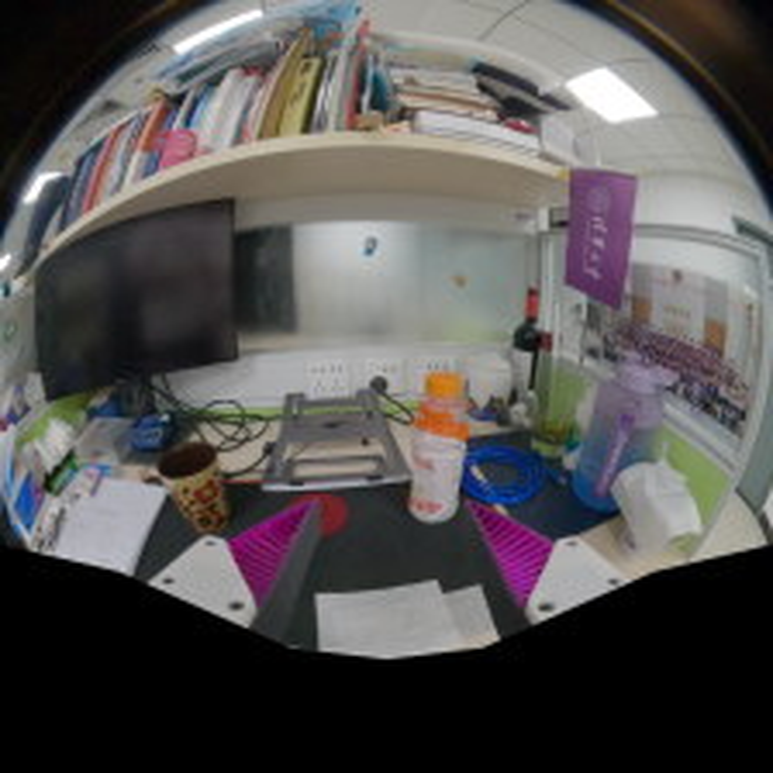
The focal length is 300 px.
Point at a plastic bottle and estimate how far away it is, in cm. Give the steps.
Location: (439, 436)
Edge pixels: (411, 447), (463, 449)
Size in pixels = √((463 − 411)² + (449 − 447)²) = 52 px
Real size ≈ 5.5 cm
Distance = focal length × real size ÷ size in pixels = 300 × 5.5 ÷ 52 = 31.7 cm
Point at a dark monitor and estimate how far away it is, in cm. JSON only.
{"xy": [146, 295], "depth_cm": 39.7}
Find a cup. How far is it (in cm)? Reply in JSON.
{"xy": [184, 464], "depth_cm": 32.9}
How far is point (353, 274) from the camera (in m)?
0.57
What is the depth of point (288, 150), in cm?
25.9
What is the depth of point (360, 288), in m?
0.58
